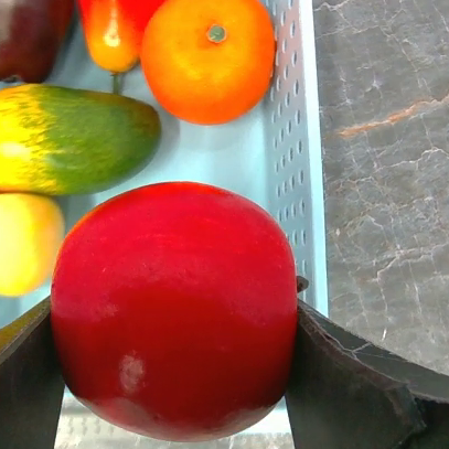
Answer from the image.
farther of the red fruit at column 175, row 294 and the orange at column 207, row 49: The orange
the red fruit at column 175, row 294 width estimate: 6.4cm
